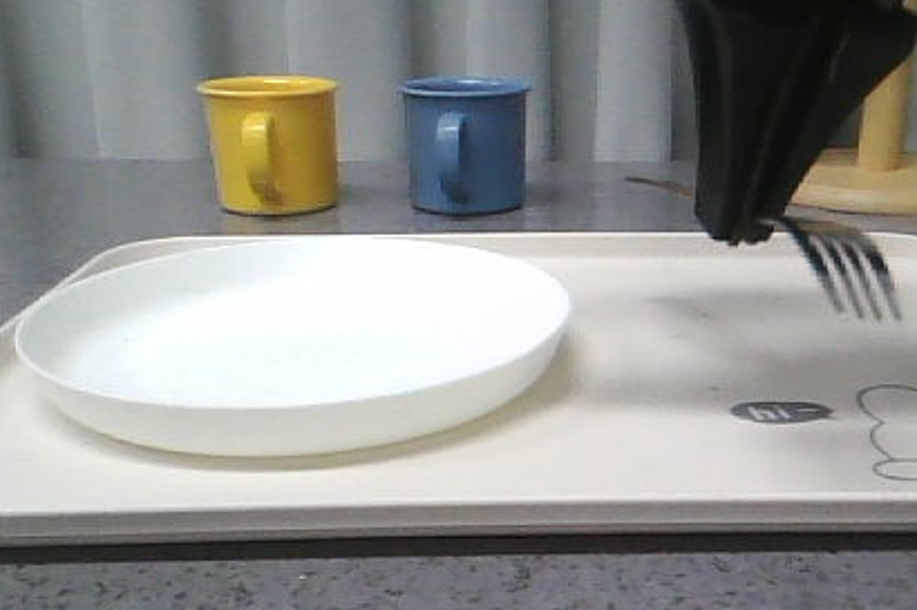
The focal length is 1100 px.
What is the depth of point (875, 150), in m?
0.665
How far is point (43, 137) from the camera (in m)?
0.835
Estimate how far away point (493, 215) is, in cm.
61.6
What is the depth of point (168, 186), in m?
0.780
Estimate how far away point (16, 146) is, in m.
0.795
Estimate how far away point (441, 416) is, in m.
0.319
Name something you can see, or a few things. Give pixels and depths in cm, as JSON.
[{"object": "white round plate", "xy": [117, 345], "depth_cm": 40.5}, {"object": "blue enamel mug", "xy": [464, 130], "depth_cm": 58.7}, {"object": "yellow enamel mug", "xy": [271, 135], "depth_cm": 58.6}]
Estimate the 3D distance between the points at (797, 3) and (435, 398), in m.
0.142
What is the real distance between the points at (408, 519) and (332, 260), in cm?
22.6
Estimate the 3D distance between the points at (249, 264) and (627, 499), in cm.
25.1
